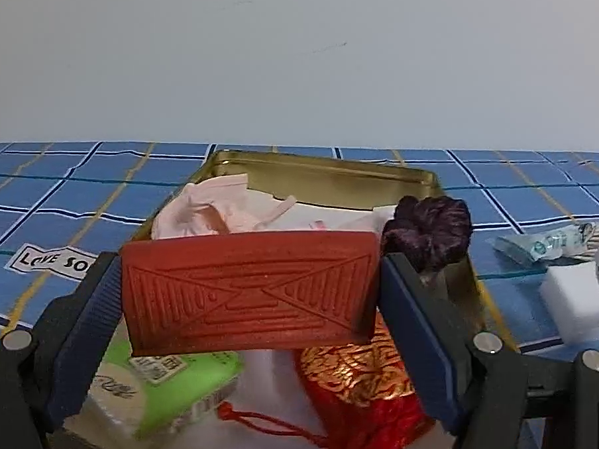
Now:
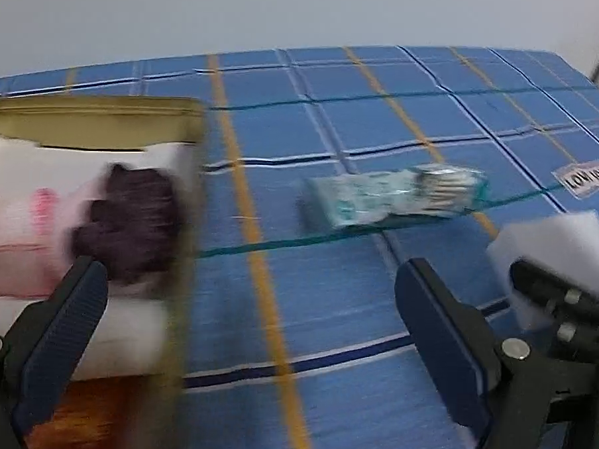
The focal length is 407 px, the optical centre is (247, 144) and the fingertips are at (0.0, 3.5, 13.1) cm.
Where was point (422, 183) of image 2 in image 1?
[584, 231]
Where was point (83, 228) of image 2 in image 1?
[398, 233]
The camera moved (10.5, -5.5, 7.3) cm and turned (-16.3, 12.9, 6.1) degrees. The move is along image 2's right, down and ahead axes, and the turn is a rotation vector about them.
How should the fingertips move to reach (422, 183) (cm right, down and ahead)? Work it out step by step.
Same point in image 1: (584, 231)
Lens distortion: too large to triangulate
Depth by eye ≈ 21.6 cm
Right of the camera ≈ 9.9 cm
Down from the camera ≈ 2.2 cm
Offset = (right, down, depth) - fingertips = (9.9, 2.2, 21.6) - (0.0, 3.5, 13.1) = (9.9, -1.3, 8.5) cm
Would the fingertips close on that exact spot? no
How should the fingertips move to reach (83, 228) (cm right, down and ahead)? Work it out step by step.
Same point in image 1: (398, 233)
Lens distortion: too large to triangulate
Depth by eye ≈ 15.7 cm
Right of the camera ≈ -6.8 cm
Down from the camera ≈ 3.5 cm
Offset = (right, down, depth) - fingertips = (-6.8, 3.5, 15.7) - (0.0, 3.5, 13.1) = (-6.8, 0.0, 2.6) cm
Would the fingertips close on that exact spot? no
